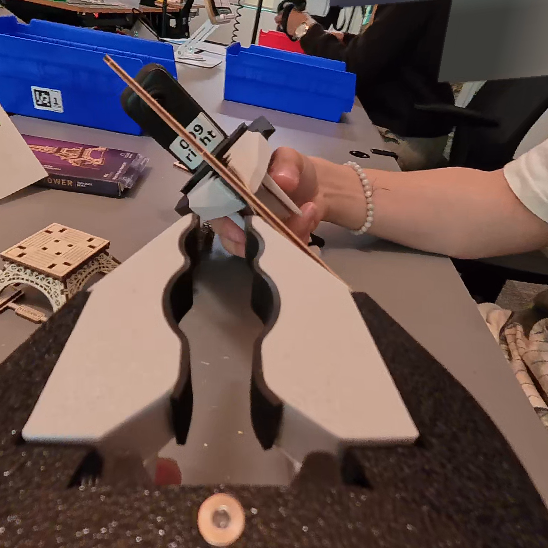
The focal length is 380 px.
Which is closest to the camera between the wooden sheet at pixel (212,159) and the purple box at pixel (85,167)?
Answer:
the wooden sheet
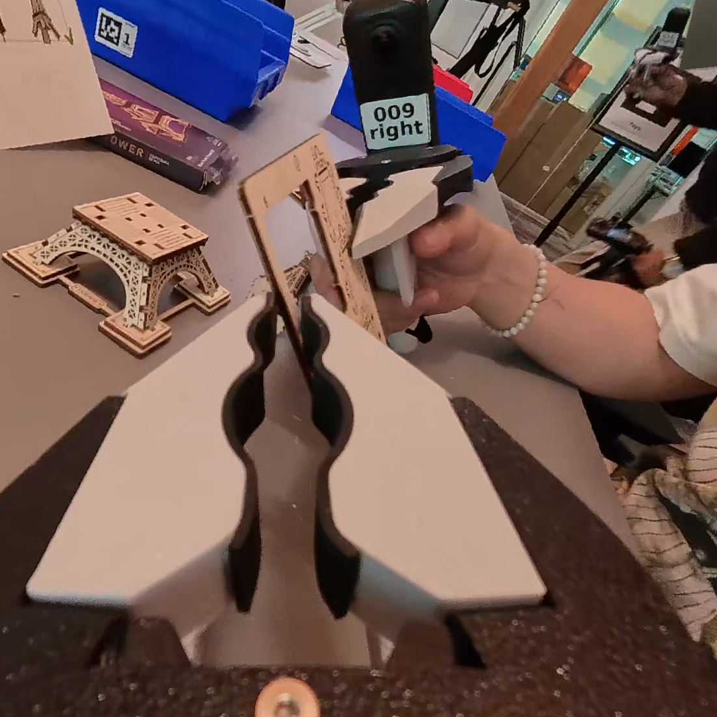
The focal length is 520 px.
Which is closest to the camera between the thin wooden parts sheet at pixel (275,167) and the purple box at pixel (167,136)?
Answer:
the thin wooden parts sheet
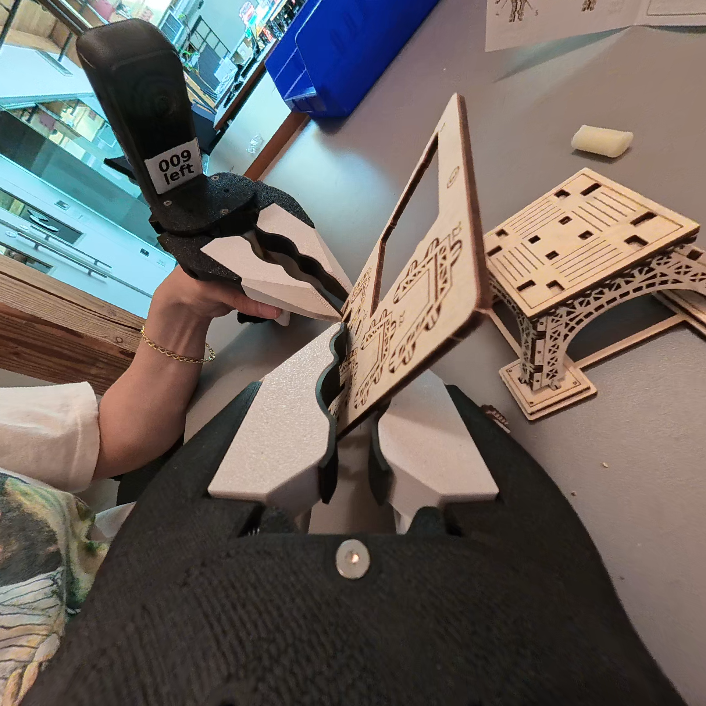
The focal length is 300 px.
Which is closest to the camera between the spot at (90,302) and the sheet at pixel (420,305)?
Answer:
the sheet at pixel (420,305)
